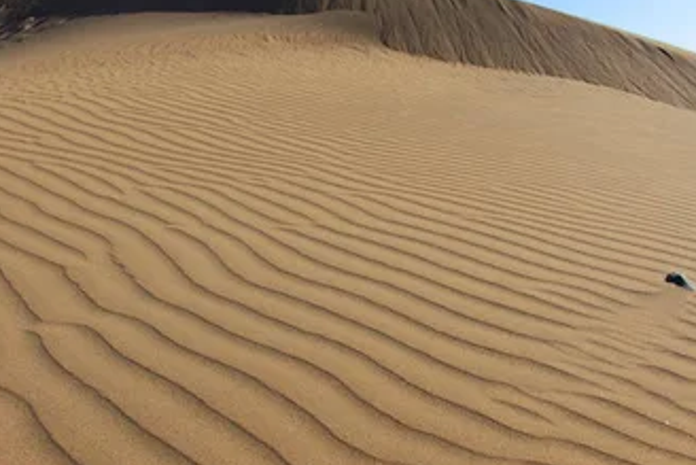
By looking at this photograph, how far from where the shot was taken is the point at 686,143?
801 centimetres

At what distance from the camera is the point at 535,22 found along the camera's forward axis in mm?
20104

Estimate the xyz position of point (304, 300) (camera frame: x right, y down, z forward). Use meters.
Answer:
(-0.16, 0.25, 2.88)

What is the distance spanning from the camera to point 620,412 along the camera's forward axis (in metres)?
2.33

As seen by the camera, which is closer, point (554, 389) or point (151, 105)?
point (554, 389)

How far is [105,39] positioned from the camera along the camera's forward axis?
15701 mm

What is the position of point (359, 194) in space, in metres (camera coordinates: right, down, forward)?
(0.06, -0.22, 4.38)

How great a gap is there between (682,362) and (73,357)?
1986 mm

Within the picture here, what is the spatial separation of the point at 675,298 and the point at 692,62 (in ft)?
64.8

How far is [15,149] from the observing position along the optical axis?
15.6 ft

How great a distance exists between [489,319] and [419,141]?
3.44m

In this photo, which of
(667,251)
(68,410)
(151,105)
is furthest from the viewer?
(151,105)

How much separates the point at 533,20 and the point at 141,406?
64.9 ft

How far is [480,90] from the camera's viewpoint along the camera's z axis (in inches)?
408

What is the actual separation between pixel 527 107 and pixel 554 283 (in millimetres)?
6038

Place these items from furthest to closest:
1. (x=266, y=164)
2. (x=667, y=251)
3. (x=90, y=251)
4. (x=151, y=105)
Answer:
1. (x=151, y=105)
2. (x=266, y=164)
3. (x=667, y=251)
4. (x=90, y=251)

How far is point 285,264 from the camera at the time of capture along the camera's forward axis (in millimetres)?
3217

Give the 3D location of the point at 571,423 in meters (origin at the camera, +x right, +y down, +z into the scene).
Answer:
(0.62, 0.53, 2.25)

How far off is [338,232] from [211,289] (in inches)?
36.7

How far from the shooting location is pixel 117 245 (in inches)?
128

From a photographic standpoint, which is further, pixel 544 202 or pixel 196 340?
pixel 544 202

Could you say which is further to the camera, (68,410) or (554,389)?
(554,389)

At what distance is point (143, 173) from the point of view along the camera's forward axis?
4.43 meters
